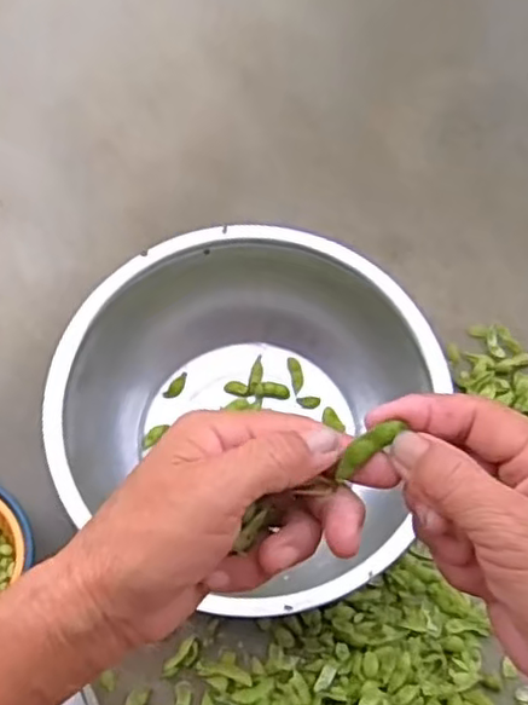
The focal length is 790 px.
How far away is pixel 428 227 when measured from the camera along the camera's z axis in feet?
2.971

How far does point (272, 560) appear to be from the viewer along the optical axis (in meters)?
0.311

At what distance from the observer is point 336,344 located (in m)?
0.803

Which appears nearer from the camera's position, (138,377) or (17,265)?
(138,377)

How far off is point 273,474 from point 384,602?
0.486m

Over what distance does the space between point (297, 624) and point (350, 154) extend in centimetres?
53.7

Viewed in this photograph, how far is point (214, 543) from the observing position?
0.942ft

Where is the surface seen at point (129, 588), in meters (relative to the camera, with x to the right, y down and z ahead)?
(-0.049, 0.086, 0.281)

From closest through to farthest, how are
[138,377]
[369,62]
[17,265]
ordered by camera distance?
[138,377], [17,265], [369,62]

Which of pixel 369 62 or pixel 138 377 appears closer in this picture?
pixel 138 377

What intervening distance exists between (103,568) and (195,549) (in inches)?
1.33

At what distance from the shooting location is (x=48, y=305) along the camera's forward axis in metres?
0.863

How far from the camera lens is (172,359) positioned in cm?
81.4

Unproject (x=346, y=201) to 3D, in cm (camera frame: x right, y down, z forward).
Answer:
(9.4, -16.9, 92.7)

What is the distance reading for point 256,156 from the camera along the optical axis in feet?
3.105

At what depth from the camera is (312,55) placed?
985 mm

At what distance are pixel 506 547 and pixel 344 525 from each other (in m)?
0.063

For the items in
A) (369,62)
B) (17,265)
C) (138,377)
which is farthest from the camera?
(369,62)

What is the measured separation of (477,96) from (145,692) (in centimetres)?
74.9

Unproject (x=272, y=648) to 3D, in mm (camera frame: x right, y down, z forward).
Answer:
(8, 276, 712)

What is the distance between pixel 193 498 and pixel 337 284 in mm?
506

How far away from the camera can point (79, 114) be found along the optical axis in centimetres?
95.6
